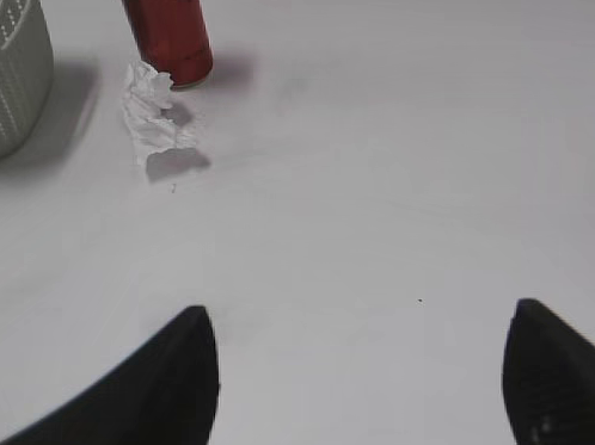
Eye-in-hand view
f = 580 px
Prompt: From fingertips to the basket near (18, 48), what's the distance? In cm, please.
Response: 43.8cm away.

